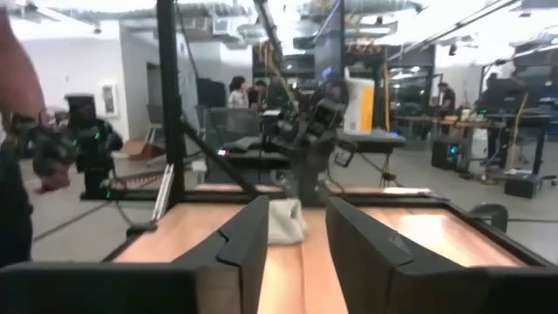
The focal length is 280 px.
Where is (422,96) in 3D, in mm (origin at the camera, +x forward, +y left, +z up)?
(4992, -2594, 1096)

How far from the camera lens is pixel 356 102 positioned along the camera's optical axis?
3.596ft

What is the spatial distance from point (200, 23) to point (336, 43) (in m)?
4.579

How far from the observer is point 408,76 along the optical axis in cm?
501.4

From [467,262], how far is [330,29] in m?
0.974

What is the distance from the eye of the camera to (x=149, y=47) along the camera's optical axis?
5.298m

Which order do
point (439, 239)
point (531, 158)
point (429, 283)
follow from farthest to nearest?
1. point (531, 158)
2. point (439, 239)
3. point (429, 283)

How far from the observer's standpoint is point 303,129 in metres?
0.606

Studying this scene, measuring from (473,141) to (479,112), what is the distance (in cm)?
44.1

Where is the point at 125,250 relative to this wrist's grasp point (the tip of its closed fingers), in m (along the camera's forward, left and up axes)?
(0.420, 0.297, -0.157)

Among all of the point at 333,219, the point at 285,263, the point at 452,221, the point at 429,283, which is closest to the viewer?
the point at 429,283

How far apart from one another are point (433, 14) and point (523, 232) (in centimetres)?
371.6

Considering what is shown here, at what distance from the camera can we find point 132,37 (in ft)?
16.753

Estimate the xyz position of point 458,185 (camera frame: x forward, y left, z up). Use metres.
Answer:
(3.530, -2.289, -0.344)

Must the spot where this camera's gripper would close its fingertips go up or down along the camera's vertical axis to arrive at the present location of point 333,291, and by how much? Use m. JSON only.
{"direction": "down", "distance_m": 0.178}

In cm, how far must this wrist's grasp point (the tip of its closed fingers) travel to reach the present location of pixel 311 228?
54.4

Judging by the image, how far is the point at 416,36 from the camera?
4747mm

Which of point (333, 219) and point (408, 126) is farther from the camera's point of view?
point (408, 126)

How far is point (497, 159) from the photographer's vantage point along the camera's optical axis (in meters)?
3.805

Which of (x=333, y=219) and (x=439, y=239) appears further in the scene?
(x=439, y=239)

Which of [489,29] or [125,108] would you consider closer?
[489,29]

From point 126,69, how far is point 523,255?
589.1cm

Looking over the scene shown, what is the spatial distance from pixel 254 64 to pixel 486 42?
3784mm

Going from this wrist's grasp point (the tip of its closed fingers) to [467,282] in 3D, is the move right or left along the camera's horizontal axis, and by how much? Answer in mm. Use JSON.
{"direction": "right", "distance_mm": 18}

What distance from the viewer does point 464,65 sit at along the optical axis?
4.617 meters

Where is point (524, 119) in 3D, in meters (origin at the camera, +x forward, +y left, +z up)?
(3.576, -3.176, 0.488)

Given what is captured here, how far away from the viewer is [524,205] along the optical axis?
286.7 cm
